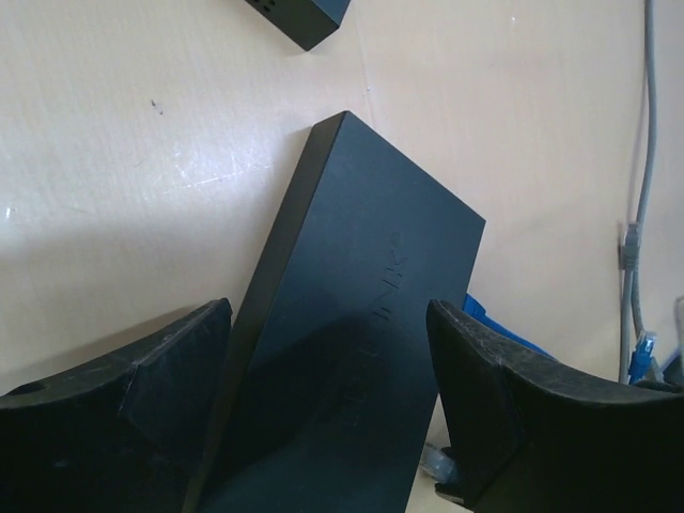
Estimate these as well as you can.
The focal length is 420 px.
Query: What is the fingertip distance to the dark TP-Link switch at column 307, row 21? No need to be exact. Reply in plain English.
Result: Right now, the dark TP-Link switch at column 307, row 21 is 4 inches from the gripper tips.
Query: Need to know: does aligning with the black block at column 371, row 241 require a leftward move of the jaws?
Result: no
